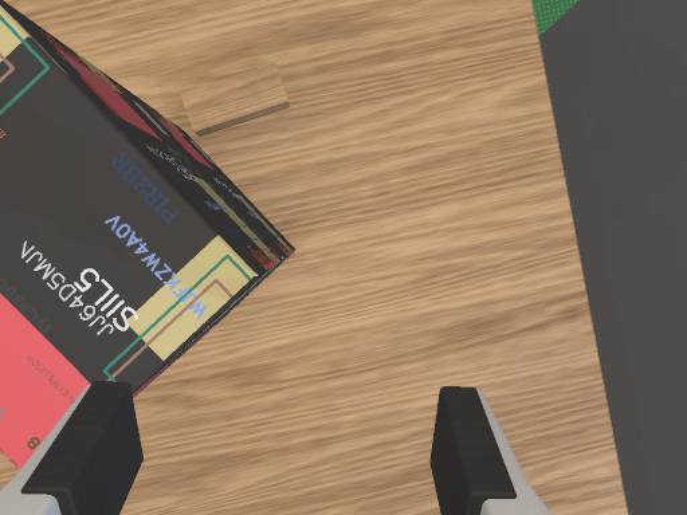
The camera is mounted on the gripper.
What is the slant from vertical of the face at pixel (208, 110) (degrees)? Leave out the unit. 90
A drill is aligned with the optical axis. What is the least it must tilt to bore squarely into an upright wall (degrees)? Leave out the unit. 86
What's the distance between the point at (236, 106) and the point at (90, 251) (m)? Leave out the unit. 0.24
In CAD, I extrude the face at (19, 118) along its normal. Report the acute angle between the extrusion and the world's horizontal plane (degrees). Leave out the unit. 90
